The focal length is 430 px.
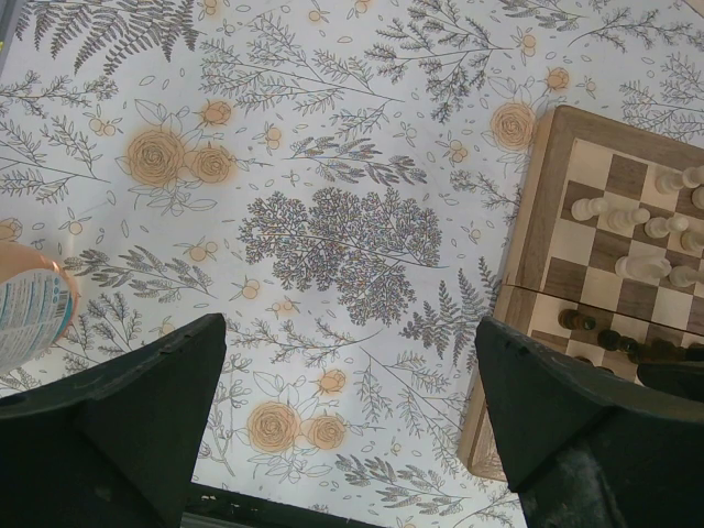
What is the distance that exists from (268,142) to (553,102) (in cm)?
23.3

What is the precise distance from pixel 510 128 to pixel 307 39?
0.175 meters

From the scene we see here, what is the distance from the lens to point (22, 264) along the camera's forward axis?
0.821 ft

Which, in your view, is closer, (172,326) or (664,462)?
(664,462)

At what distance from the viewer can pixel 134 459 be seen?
87 mm

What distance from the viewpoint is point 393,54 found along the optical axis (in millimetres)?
335

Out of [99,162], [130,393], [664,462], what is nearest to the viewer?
[664,462]

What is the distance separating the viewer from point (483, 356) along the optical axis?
0.140 meters

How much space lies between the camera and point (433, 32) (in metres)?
0.338

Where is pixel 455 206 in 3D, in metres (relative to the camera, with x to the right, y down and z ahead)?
(0.081, -0.049, 0.340)

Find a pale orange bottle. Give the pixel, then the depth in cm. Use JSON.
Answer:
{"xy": [28, 303], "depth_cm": 25.1}

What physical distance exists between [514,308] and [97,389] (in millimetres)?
291

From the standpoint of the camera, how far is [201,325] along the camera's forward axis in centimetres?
13.0

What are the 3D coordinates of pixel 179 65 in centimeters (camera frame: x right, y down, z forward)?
(-13.0, -15.1, 31.8)

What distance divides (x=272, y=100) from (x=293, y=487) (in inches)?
11.64

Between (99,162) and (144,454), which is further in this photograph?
(99,162)

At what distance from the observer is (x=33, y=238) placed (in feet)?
1.006

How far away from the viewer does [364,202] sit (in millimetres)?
332
